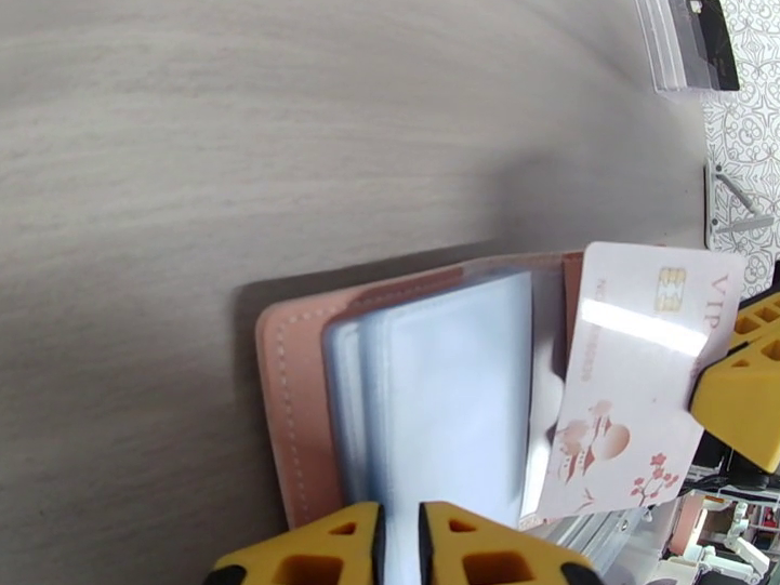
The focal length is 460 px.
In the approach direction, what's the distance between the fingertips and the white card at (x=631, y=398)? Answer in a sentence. The gripper's remaining advance to be level with the white card at (x=631, y=398) is 2.7 centimetres.
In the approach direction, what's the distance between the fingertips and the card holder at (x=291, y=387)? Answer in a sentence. The gripper's remaining advance to be level with the card holder at (x=291, y=387) is 0.8 centimetres.
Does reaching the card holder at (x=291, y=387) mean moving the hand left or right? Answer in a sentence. With the gripper as reference, the card holder at (x=291, y=387) sits to the left.
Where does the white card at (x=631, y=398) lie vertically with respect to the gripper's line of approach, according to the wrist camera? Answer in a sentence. Looking through the wrist camera, the vertical separation between the gripper's forward line and the white card at (x=631, y=398) is 1.1 centimetres up.
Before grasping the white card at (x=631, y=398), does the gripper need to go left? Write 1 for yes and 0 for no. 0
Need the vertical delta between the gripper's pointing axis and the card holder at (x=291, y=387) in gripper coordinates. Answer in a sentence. On the wrist cam picture, the card holder at (x=291, y=387) is away from where the fingers aim, vertically, by 3.3 centimetres up.
